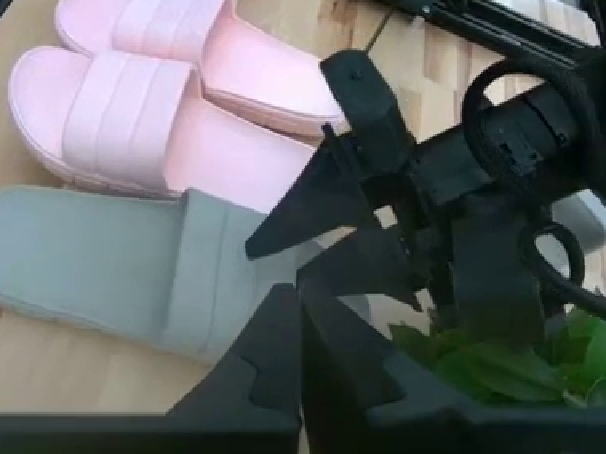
The z-distance from the camera to the green leafy plant at pixel x=542, y=360 is 10.9 in.
The z-distance from the camera to the surface at x=379, y=47 is 24.5 in.
The z-distance from the camera to the surface at x=398, y=64 is 24.4 in.
The z-distance from the camera to the surface at x=422, y=127 is 23.0 in.
